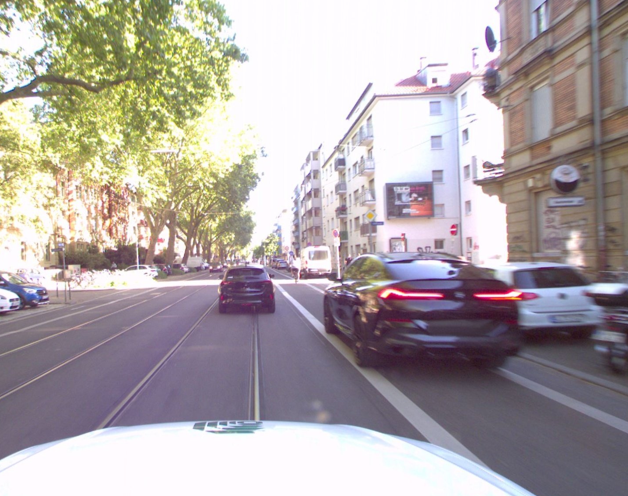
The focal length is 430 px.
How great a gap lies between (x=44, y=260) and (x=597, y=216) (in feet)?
141

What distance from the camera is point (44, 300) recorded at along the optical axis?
16.3 meters

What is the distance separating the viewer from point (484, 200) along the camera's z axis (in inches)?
1342

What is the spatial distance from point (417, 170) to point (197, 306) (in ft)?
87.5

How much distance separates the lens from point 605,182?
15.1 m

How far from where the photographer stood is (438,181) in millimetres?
36793

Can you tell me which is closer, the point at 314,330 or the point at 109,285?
the point at 314,330

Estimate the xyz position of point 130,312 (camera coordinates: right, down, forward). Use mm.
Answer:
(-5917, 2036, 12674)

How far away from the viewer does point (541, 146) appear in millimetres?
17620

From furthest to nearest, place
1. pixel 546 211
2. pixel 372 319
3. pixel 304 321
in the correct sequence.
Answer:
pixel 546 211
pixel 304 321
pixel 372 319

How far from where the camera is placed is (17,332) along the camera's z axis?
926 cm

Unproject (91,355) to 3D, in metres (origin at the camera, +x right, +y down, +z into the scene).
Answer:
(-3.78, 1.81, 6.55)

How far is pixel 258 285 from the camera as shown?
1204 centimetres

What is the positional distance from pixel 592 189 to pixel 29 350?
641 inches

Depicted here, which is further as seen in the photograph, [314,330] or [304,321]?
[304,321]

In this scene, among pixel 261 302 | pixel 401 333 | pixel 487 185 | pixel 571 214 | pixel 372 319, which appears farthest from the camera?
pixel 487 185

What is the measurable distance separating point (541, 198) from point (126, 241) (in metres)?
63.1

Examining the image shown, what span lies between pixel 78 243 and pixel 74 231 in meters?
1.73

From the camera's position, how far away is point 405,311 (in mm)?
5407

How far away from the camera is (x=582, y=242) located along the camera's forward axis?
620 inches

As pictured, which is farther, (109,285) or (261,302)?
(109,285)

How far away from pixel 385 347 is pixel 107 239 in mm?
61541

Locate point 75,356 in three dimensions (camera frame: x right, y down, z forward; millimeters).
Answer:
(-4066, 1834, 6523)
